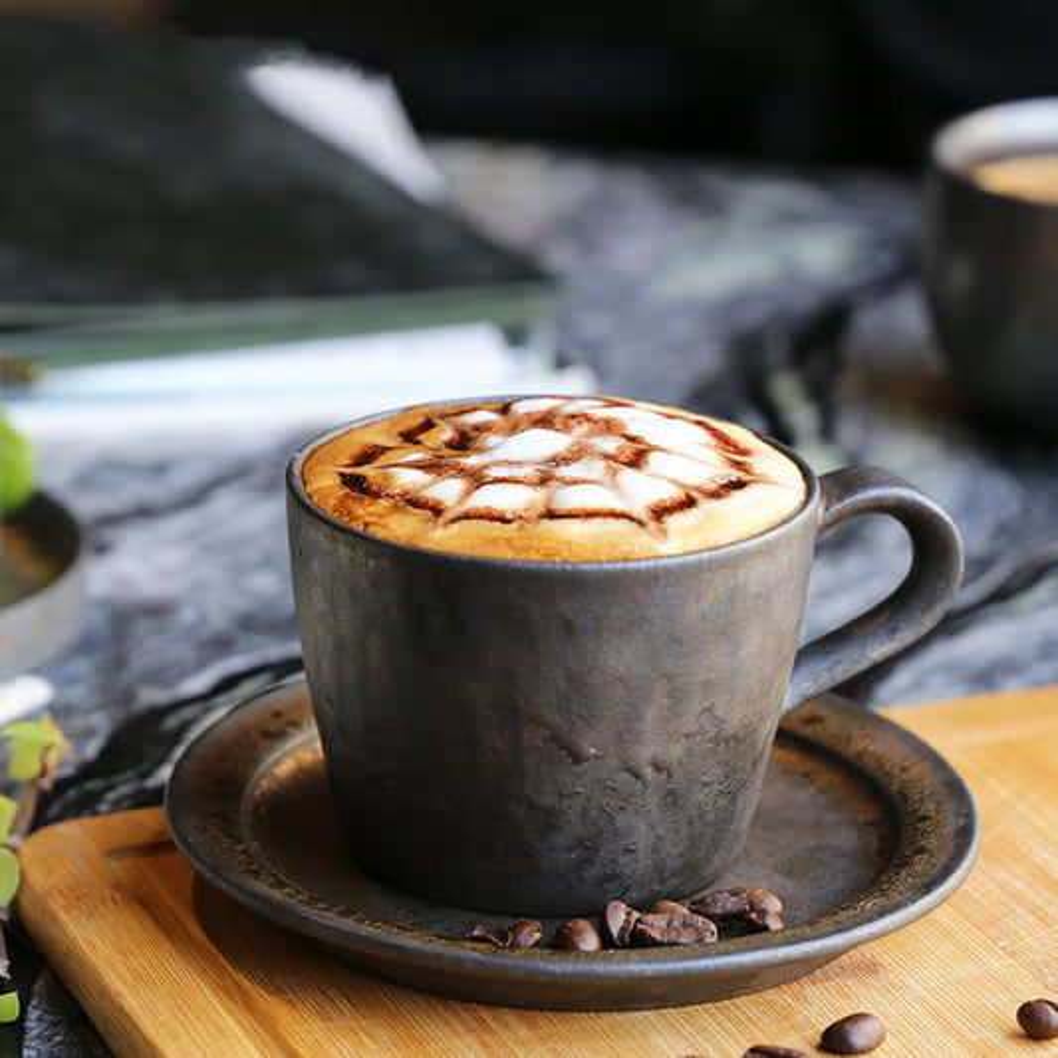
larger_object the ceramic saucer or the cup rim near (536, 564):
The ceramic saucer.
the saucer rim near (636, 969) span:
0.129 metres.
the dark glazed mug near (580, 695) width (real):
0.095 metres.
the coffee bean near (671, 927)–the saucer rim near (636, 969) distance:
0.028 metres.
